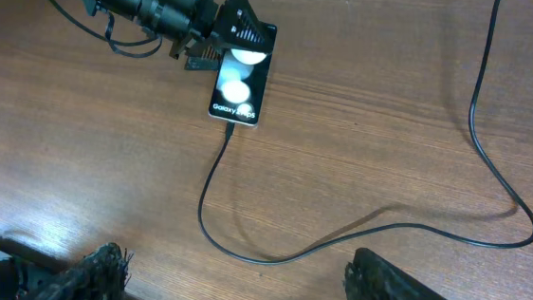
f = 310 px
**The gripper must shift which way to line up with the charger at x=229, y=129, left or right?**
Left.

**With 82 centimetres more along my pointing direction, would I still be short of the charger at x=229, y=129? Return a boolean.**
False

